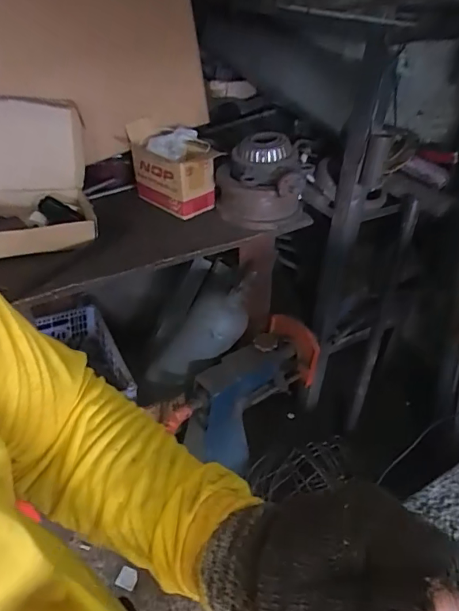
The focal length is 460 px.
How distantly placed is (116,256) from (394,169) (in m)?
0.771

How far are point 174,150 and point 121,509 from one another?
101.1cm

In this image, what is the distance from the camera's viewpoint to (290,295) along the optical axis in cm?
162.9

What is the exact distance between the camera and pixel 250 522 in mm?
252

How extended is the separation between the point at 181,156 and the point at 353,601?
3.608 ft

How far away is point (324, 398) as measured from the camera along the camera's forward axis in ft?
4.944

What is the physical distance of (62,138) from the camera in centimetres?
108.0

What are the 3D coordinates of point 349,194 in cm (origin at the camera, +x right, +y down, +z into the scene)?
(28.2, -26.2, 108.7)

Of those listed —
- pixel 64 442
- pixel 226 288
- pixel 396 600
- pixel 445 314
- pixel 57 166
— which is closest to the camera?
pixel 396 600

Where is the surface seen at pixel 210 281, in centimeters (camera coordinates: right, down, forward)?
(-5.4, -6.9, 130.1)

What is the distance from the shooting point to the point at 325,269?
4.701ft

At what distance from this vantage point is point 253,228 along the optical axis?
114.2 centimetres

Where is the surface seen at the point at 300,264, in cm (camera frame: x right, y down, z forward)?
(23.9, -13.9, 155.3)

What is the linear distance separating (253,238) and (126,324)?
28.44 inches

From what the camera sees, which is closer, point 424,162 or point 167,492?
point 167,492

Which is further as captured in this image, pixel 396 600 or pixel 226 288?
pixel 226 288

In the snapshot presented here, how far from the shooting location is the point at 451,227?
116.6cm

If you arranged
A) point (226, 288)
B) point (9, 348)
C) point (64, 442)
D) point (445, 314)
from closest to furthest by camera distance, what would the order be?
1. point (9, 348)
2. point (64, 442)
3. point (226, 288)
4. point (445, 314)

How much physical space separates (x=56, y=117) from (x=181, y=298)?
0.668m

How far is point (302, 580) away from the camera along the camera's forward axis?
0.195 meters

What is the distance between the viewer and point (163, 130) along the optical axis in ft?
4.042

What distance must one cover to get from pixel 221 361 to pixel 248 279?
0.244 meters

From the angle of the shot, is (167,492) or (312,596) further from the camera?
(167,492)
